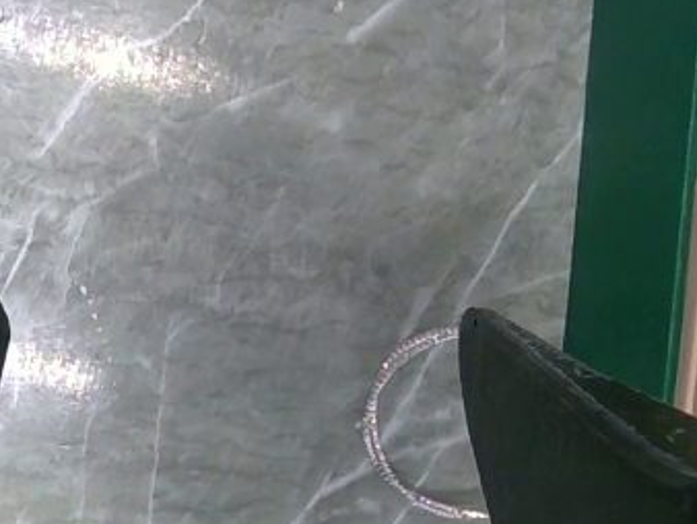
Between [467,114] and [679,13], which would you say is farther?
[467,114]

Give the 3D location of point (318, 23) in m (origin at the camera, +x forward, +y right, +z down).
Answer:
(0.251, -0.010, -0.075)

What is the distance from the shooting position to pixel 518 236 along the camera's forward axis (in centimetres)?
27.7

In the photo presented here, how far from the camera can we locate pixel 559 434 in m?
0.103

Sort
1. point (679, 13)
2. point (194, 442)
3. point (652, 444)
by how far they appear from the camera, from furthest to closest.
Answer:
point (194, 442)
point (679, 13)
point (652, 444)

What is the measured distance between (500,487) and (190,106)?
0.534 ft

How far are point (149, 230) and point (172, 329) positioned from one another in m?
0.033

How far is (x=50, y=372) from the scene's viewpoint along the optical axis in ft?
0.826

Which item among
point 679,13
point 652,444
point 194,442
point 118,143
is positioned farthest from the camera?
point 194,442

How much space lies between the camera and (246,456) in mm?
270

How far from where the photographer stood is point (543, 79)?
0.270 meters

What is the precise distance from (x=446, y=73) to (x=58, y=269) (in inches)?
5.46

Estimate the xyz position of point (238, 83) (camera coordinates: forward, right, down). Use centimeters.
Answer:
(24.9, -3.5, -5.6)

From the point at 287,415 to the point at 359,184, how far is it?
0.263 ft

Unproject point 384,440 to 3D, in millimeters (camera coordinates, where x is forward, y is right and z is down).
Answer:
(279, 11, 60)

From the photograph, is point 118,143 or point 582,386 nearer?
point 582,386

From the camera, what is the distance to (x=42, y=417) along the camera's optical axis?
0.832 ft

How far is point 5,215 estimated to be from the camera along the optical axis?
0.241 m

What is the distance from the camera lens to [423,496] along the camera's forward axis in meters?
0.285

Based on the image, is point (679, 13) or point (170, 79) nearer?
point (679, 13)

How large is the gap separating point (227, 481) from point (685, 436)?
20.2 cm

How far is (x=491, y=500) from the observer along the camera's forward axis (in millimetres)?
133
